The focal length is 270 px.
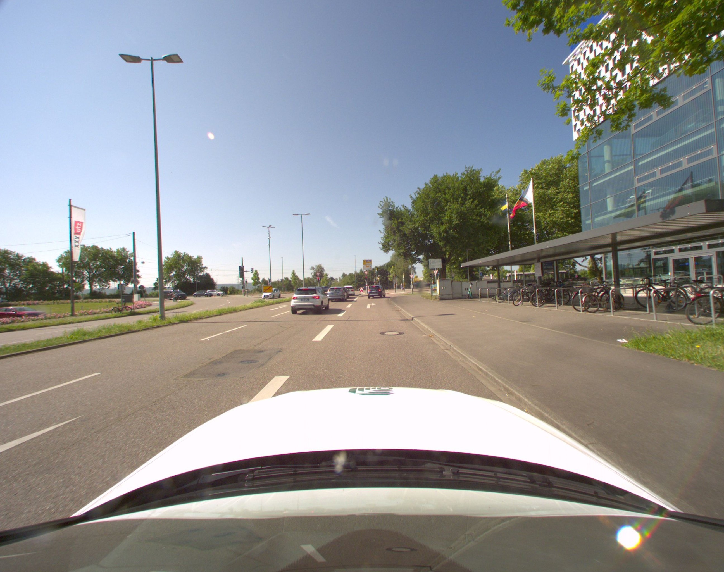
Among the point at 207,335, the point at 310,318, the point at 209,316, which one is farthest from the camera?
the point at 209,316

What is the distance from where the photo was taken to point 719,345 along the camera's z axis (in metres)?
4.67

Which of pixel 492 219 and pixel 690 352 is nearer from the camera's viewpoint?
pixel 690 352

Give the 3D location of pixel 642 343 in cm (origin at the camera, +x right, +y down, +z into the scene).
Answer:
(509, 107, 500)

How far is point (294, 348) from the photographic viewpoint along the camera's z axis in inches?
270

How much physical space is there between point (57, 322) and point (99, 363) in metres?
21.3

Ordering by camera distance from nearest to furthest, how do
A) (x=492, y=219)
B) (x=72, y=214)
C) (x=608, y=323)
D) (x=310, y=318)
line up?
(x=608, y=323)
(x=310, y=318)
(x=492, y=219)
(x=72, y=214)

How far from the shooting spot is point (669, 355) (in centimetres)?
443

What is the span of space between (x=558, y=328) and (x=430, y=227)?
53.0 ft

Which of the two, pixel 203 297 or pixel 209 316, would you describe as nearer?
pixel 209 316

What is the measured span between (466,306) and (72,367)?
47.9 feet

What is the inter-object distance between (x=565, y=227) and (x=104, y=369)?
5098 cm

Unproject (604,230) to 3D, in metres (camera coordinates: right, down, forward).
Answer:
(6.74, -1.51, 7.69)

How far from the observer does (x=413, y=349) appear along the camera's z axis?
638 centimetres

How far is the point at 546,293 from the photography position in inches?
484

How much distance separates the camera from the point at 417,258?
30.9 m

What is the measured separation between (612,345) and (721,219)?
5.11 m

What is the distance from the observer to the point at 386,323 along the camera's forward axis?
11005mm

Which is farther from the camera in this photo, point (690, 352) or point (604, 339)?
point (604, 339)

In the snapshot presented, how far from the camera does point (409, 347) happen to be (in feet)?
21.5

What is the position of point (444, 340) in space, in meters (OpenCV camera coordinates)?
(1.98, 1.40, 6.92)

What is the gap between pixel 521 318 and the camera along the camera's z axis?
31.0 ft

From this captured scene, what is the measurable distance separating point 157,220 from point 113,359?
8.71 m
